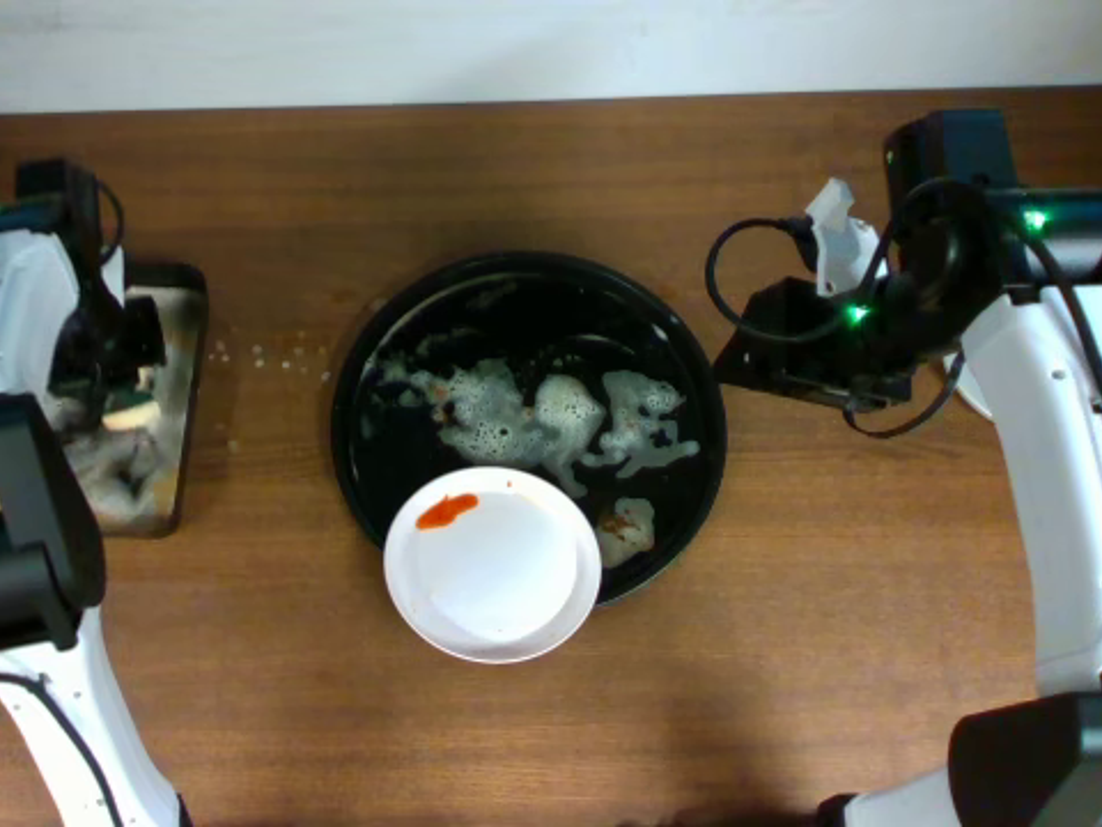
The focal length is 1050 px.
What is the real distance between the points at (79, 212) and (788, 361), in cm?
47.3
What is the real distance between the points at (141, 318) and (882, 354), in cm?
57.2
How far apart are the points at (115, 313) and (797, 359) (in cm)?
50.4
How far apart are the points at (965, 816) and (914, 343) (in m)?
0.250
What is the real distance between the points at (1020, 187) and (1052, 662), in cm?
25.7
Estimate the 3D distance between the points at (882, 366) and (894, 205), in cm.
9.3
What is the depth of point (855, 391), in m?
0.656
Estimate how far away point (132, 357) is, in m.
0.851
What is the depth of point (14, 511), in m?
0.532
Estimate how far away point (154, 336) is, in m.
0.859
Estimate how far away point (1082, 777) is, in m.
0.411
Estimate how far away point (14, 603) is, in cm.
54.7
